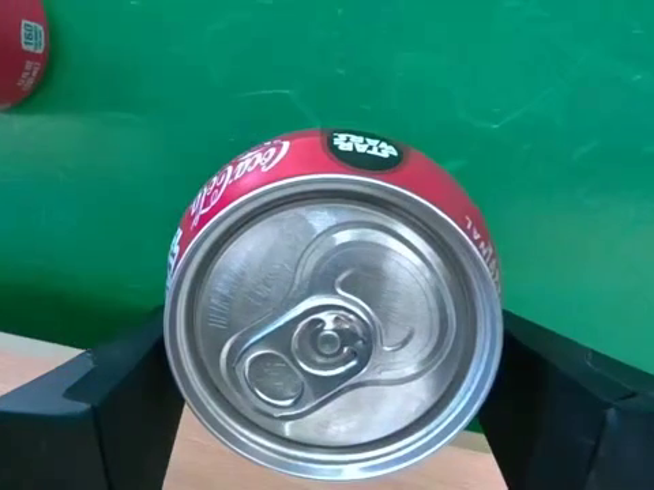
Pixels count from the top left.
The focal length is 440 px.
<question>Work out how far the surface at (x=560, y=161) is from the camera's viewpoint.</question>
<answer>6.8 inches.</answer>
<question>Need depth of the red cola can at pixel (x=335, y=327) from the camera.</question>
<answer>2.9 inches.</answer>
<question>Find out if the surface at (x=318, y=380) is farther than 1.7 inches from the camera</question>
<answer>Yep.</answer>
<question>How far away from the viewer does the surface at (x=514, y=467) sit?</question>
<answer>3.6 inches.</answer>
